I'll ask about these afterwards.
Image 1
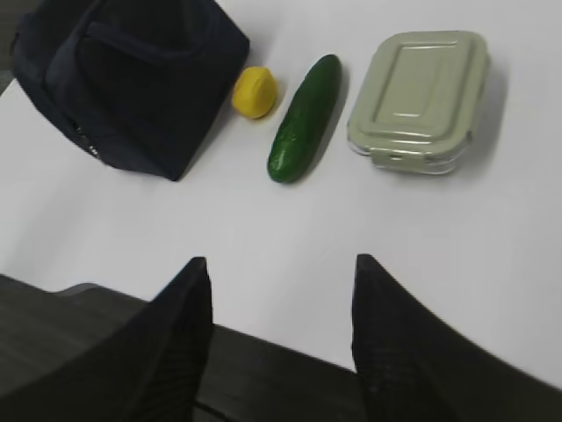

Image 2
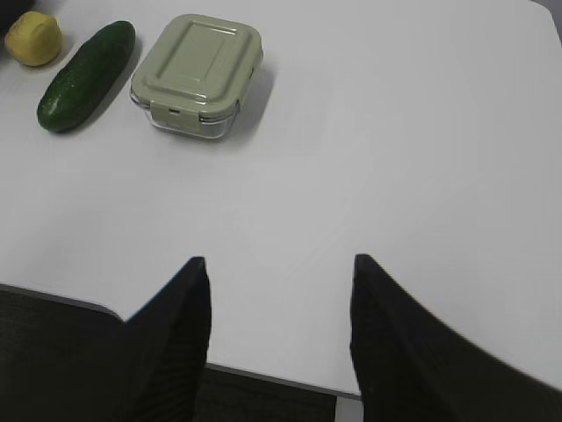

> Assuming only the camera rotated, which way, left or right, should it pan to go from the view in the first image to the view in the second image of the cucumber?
Right.
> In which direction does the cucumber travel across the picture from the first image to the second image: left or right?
Left.
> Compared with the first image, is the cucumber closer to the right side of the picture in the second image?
No.
